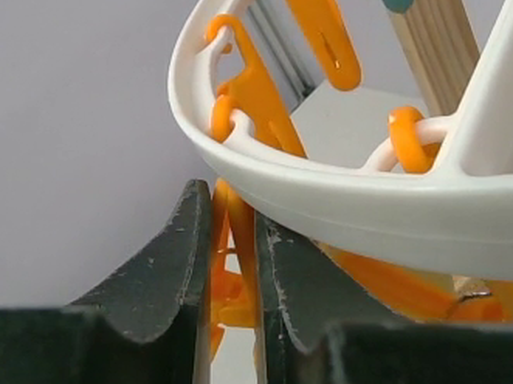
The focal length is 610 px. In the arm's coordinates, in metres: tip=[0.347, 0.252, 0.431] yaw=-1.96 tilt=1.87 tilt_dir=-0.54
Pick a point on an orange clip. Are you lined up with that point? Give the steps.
Orange clip: pixel (242, 253)
Where the gripper would land if lowered straight down: (238, 194)
Error right in the picture ≈ -0.001 m
Error up in the picture ≈ -0.012 m
Picture right, in the arm's axes = (cos(yaw), sin(yaw)) = (cos(-1.96), sin(-1.96)) = (-0.379, -0.925)
Picture up, in the arm's axes = (-sin(yaw), cos(yaw)) = (0.925, -0.379)
Move = error right · picture right + error up · picture up = -0.001 · (-0.379, -0.925) + (-0.012) · (0.925, -0.379) = (-0.011, 0.005) m
Goal = tip + move = (0.347, 0.252) + (-0.011, 0.005) = (0.336, 0.257) m
Distance to move = √((-0.011)² + 0.005²) = 0.012 m
Lined up (within 0.02 m)? 0.012 < 0.02, so yes
